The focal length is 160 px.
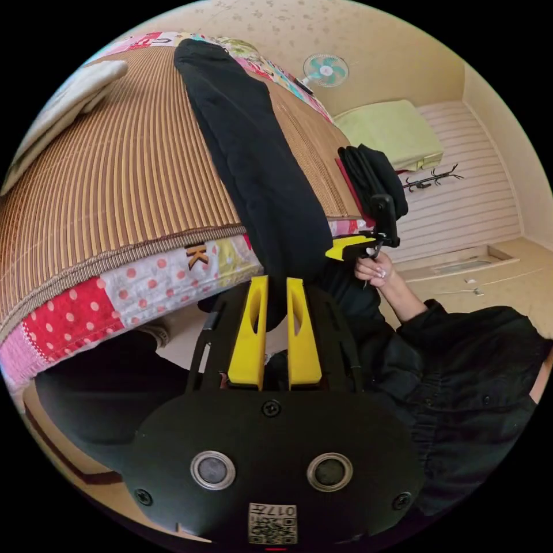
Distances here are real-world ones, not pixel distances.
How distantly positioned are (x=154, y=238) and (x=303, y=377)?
157 millimetres

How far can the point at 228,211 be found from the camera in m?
0.171

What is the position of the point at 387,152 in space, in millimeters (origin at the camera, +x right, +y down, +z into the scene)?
(1174, -1400, 1177)

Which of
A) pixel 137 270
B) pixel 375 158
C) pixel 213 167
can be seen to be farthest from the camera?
pixel 375 158

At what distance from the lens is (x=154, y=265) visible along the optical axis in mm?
126

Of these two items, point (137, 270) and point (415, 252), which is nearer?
point (137, 270)

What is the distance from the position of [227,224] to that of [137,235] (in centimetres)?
9.5

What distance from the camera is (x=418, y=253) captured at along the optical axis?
5.710ft

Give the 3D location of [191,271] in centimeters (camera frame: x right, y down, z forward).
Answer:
(-9.2, -1.2, 15.6)

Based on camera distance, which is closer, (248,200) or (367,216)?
(248,200)

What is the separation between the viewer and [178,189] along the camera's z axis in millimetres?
133

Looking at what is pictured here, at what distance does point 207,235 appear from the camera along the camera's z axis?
0.159 m

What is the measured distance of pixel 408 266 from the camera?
1.863 metres

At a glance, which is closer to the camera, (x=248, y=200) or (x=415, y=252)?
(x=248, y=200)

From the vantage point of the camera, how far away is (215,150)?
0.149 meters

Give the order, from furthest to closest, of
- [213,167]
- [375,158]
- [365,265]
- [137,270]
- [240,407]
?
[375,158]
[365,265]
[213,167]
[137,270]
[240,407]

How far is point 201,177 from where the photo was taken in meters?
0.150

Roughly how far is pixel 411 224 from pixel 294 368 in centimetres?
245.8

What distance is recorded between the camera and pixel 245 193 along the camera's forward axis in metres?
0.162

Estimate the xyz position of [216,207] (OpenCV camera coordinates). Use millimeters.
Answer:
(-70, -83, 162)

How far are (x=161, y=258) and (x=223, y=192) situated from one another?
0.338 ft

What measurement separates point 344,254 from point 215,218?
0.565ft
